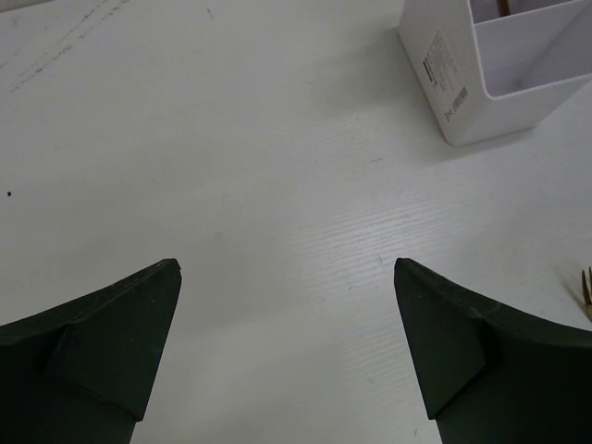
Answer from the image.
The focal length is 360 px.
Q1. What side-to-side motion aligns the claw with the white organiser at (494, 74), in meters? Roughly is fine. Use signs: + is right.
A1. +0.17

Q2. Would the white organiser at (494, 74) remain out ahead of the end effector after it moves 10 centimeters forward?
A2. Yes

